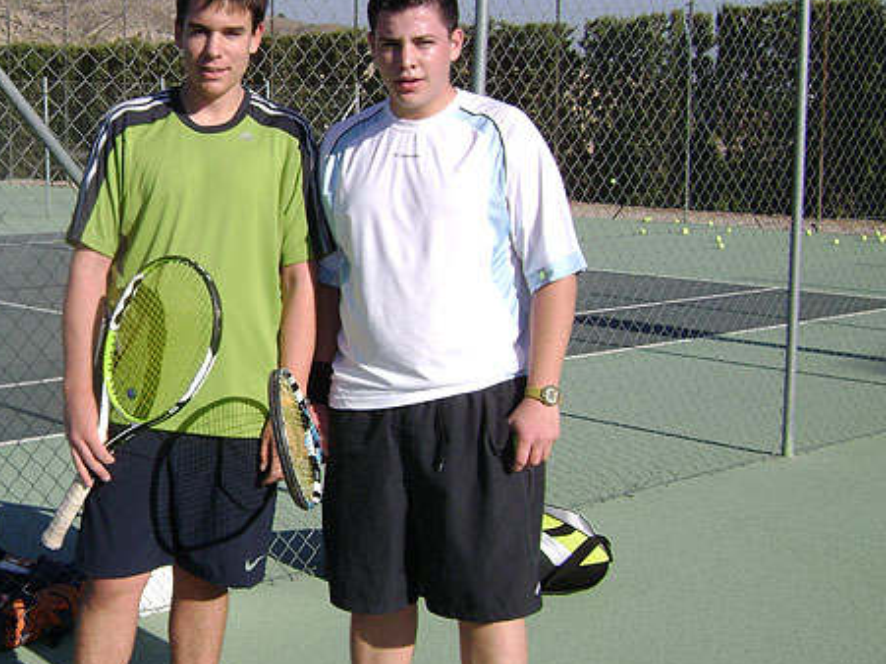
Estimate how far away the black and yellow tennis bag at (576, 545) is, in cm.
416.0
